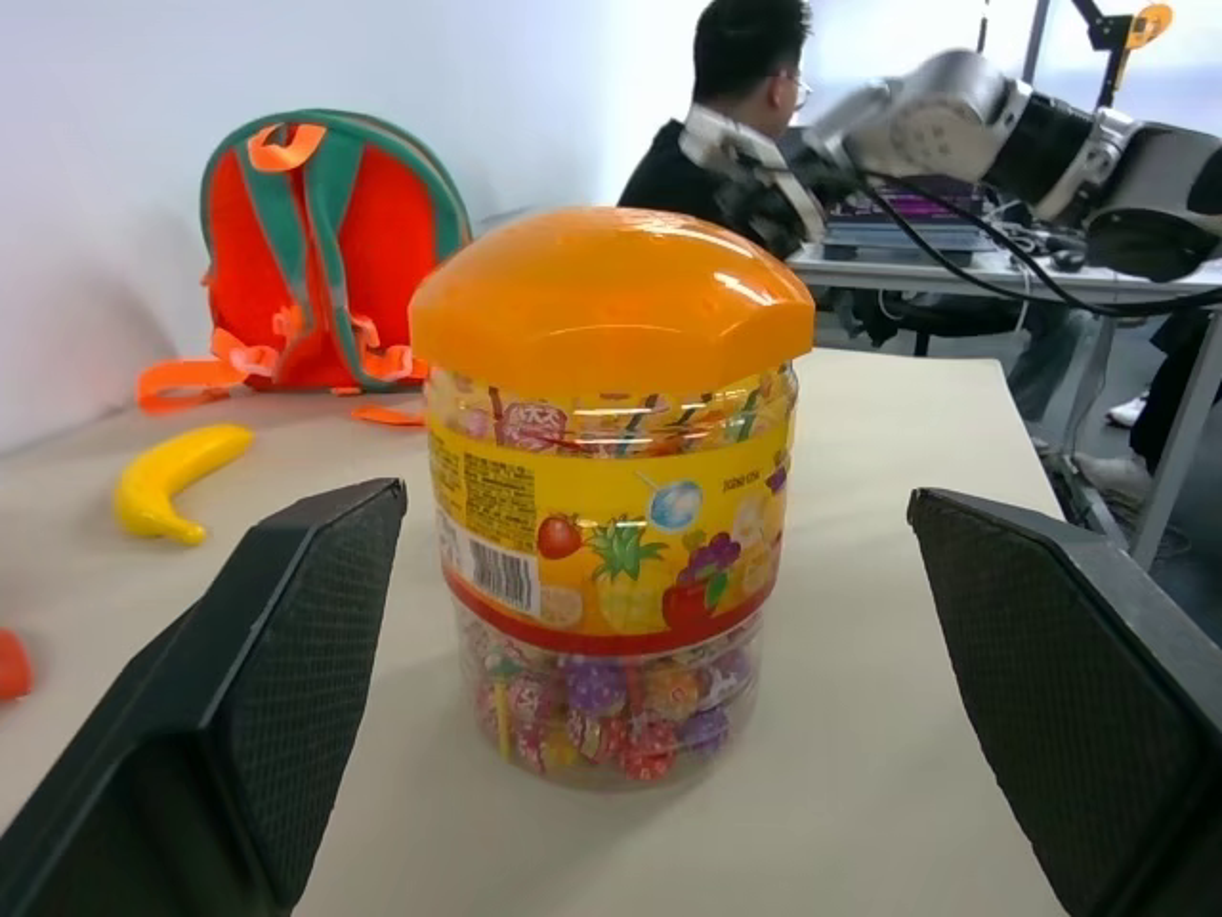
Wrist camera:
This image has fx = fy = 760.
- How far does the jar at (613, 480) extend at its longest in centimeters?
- Approximately 18.9 centimetres.
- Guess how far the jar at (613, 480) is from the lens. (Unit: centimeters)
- Approximately 21.8 centimetres.
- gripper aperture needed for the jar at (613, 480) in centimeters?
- Approximately 11.6 centimetres.
